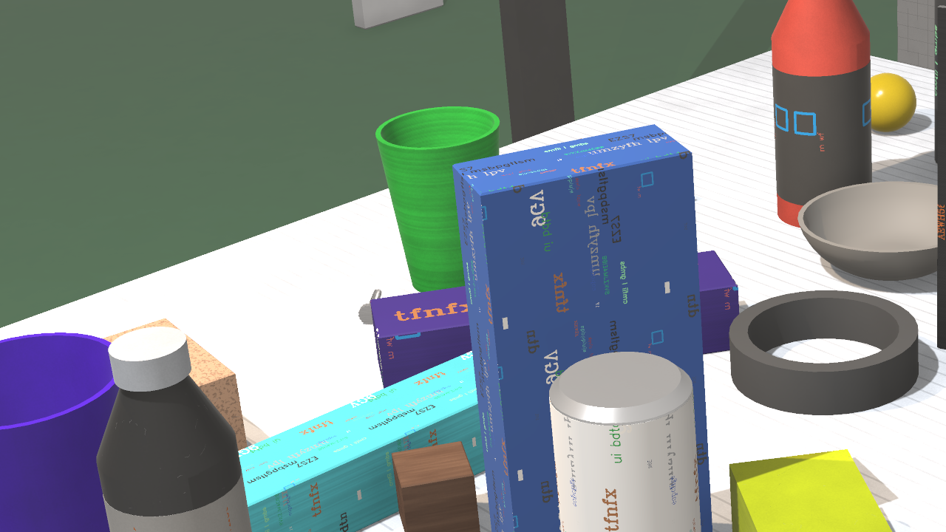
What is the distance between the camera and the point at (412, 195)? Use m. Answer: About 1.082 m.
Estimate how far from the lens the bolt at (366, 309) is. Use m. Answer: About 1.082 m.
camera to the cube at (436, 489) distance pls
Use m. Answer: About 0.851 m.
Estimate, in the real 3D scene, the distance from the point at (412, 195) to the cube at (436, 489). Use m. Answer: About 0.271 m.
